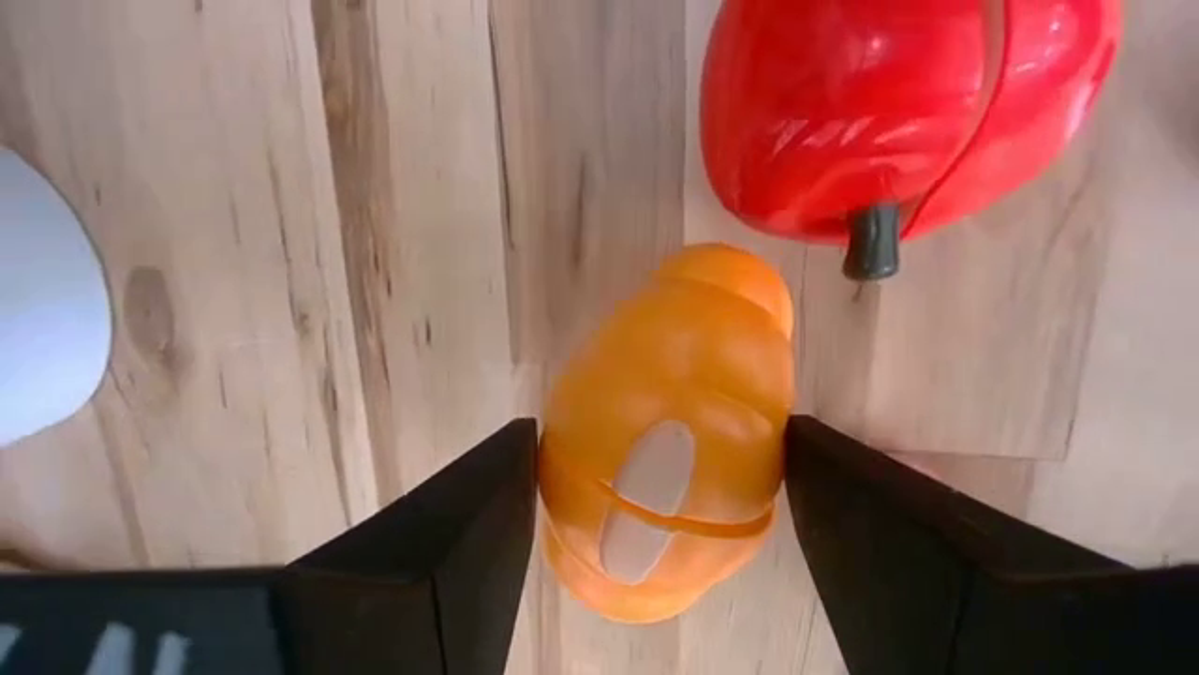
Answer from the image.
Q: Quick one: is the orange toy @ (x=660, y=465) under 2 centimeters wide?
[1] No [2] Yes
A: 1
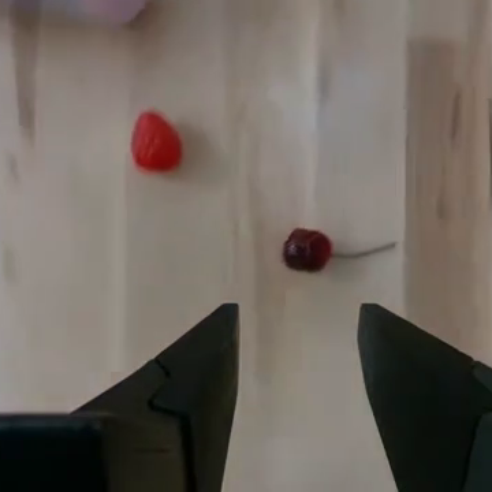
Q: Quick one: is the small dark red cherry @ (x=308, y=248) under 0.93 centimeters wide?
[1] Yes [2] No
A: 2
